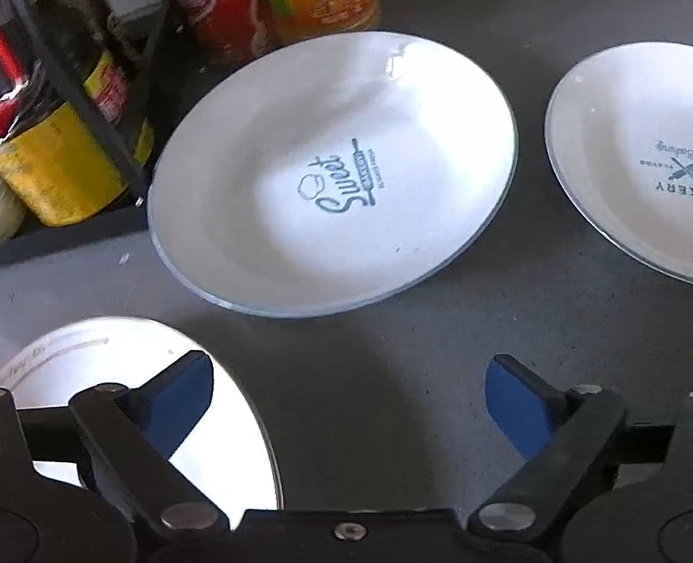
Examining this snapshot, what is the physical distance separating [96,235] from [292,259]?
137 mm

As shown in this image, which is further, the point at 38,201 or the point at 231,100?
the point at 231,100

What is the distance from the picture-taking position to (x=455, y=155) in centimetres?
27.8

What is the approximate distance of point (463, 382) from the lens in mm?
228

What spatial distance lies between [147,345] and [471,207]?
0.168m

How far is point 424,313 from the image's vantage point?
0.817 ft

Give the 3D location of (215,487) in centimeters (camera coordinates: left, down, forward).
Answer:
(5.7, 9.0, 21.7)

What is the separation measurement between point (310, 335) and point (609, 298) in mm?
144

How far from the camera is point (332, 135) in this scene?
31.5 centimetres

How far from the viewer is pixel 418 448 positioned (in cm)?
21.8

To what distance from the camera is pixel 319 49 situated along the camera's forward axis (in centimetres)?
31.7

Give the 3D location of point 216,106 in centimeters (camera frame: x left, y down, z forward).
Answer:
(8.1, -10.7, 31.3)

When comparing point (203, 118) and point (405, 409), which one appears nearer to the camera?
point (405, 409)

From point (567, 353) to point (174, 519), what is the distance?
0.204m

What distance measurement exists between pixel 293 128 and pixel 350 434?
19.0 cm

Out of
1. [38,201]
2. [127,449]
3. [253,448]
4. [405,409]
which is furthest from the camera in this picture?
[38,201]

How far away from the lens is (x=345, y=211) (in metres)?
0.284

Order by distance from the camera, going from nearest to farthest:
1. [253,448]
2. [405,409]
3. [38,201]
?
[253,448]
[405,409]
[38,201]

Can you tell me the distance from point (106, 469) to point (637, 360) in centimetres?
21.7

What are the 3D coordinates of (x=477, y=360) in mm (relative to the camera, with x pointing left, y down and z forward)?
(-58, 36, 232)

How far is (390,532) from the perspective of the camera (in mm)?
57

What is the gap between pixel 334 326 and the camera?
25.7cm

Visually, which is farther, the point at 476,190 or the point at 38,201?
the point at 38,201
